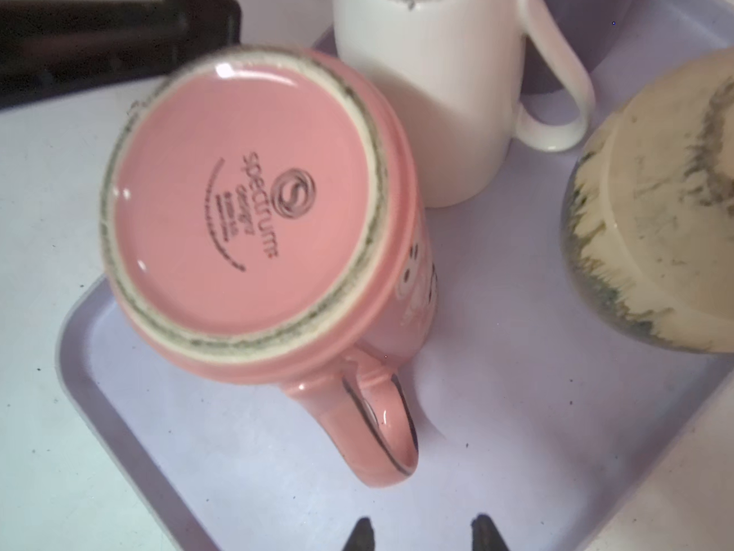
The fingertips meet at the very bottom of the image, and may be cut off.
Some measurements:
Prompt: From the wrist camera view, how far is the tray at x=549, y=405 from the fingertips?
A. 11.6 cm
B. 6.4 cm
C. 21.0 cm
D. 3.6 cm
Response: A

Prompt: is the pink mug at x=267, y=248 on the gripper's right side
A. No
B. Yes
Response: A

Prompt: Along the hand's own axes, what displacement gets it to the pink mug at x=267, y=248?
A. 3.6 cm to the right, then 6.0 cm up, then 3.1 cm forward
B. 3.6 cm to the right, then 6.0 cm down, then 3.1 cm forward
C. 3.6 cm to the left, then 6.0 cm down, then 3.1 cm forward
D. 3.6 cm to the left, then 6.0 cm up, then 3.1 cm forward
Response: D

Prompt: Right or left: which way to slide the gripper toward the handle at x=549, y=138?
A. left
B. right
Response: B

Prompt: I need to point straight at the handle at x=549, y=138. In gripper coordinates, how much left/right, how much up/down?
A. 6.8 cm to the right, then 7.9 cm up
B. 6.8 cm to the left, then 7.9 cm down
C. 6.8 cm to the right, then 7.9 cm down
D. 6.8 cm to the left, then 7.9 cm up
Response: A

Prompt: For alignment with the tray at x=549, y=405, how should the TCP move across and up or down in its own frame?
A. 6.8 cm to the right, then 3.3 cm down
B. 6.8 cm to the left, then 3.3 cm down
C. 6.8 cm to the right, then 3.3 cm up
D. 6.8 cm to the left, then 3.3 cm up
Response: A

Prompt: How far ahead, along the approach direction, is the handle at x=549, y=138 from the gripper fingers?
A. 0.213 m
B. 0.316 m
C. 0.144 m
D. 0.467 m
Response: C

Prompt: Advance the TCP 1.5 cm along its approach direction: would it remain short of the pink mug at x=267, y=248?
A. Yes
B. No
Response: A

